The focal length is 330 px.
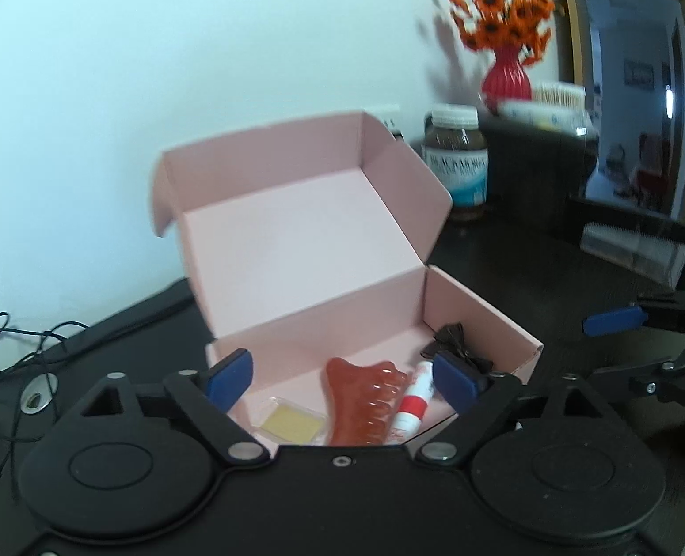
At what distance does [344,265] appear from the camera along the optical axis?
0.246m

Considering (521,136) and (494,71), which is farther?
(494,71)

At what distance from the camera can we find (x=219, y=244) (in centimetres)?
23.6

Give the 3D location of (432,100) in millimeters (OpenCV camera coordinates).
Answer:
(189, -370, 601)

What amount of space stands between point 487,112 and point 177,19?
0.561m

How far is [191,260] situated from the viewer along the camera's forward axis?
8.36 inches

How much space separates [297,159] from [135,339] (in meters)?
0.251

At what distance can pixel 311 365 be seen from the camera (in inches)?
9.74

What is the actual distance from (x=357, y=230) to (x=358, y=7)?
44.7 centimetres

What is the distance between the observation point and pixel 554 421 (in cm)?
6.1

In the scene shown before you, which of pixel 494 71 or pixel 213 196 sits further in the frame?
pixel 494 71

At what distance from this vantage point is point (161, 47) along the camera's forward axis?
28.2 cm

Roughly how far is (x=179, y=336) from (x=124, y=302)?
13.8 cm

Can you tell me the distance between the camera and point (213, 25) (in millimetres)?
308

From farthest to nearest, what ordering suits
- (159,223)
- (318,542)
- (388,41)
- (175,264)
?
1. (388,41)
2. (175,264)
3. (159,223)
4. (318,542)

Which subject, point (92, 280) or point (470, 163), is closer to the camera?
point (92, 280)

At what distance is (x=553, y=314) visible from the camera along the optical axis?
27.6cm

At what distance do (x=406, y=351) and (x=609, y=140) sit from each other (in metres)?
4.587

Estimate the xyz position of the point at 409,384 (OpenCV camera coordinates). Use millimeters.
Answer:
(44, 71, 209)

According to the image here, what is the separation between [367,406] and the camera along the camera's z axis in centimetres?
20.0

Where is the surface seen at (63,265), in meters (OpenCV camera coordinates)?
(-0.341, -0.015, 0.296)

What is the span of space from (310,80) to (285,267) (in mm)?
344

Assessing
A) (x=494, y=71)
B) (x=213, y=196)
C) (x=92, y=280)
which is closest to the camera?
(x=213, y=196)
